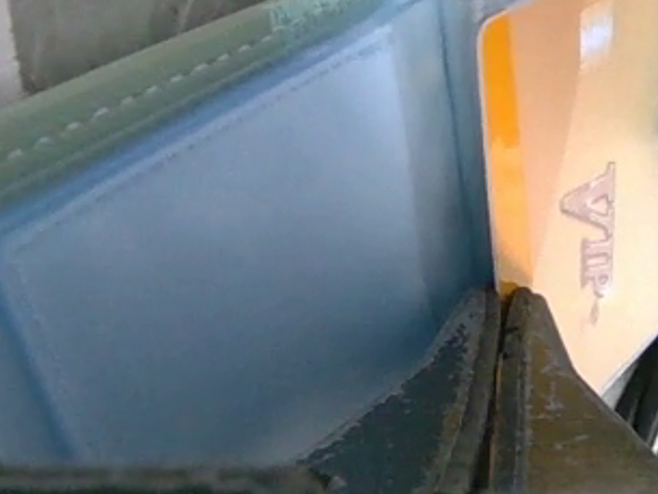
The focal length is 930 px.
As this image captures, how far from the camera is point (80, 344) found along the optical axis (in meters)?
0.105

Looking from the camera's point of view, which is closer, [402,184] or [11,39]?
[11,39]

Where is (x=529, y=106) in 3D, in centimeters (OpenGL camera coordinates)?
(3.0, 2.1, -13.8)

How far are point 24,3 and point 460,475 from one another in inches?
2.42

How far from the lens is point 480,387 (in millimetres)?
100

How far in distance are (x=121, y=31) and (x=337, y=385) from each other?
0.055 meters

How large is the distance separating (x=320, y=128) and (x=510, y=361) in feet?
0.121

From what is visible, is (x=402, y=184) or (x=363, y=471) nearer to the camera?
(x=363, y=471)

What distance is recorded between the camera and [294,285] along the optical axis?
0.121 meters

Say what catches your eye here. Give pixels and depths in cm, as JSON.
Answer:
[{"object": "orange credit card", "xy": [587, 171], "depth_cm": 15.5}, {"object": "card holder", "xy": [221, 279], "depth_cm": 11.4}]

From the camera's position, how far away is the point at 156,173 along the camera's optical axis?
105 millimetres

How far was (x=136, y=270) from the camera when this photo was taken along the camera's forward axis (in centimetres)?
10.6

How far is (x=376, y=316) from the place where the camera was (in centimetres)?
13.3

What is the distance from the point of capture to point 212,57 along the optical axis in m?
0.112

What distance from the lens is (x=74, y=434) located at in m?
0.107

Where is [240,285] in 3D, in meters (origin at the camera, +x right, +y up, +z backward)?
(-0.010, -0.004, -0.116)

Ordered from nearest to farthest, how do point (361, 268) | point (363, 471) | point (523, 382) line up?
point (363, 471) → point (523, 382) → point (361, 268)
